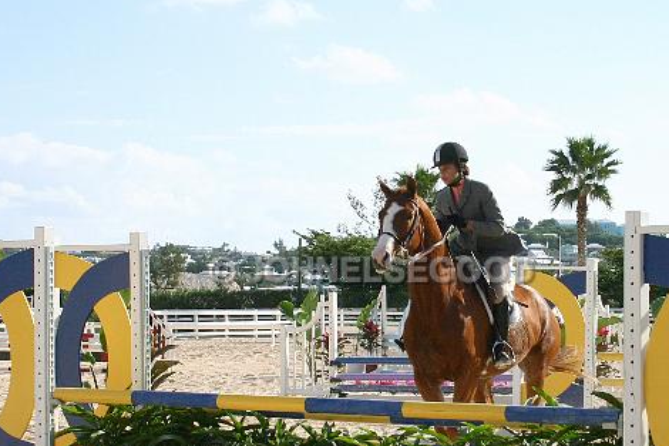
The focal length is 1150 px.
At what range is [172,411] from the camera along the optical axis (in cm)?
661

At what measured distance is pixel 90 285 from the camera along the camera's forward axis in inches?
280

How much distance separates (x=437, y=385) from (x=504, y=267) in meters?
0.97

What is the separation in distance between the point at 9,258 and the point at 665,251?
3868mm

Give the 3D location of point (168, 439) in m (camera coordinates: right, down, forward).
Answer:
(-0.93, 1.21, 6.39)

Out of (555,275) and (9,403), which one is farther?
(555,275)

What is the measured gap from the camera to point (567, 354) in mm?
9586

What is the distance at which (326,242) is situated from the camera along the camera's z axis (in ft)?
137

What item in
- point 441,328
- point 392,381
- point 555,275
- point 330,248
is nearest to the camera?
point 441,328

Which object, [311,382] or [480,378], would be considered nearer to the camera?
[480,378]

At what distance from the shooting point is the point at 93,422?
671 centimetres

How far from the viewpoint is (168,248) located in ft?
222

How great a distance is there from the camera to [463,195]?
778 centimetres

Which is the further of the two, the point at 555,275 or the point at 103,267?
the point at 555,275

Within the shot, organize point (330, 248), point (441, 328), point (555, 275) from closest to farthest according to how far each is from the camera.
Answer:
point (441, 328) → point (555, 275) → point (330, 248)

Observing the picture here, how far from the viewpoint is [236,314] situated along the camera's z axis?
3459 cm

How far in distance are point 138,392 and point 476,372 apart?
2.37 meters

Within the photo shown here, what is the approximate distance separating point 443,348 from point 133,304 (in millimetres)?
2024

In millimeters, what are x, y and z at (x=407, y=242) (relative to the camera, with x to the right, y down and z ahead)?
(460, 125, 7182)

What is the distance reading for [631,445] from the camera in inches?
197

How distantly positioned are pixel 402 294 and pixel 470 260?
29.1m

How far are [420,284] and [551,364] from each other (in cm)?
252

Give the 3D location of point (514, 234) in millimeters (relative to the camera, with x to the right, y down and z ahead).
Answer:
(1232, 78, 7824)
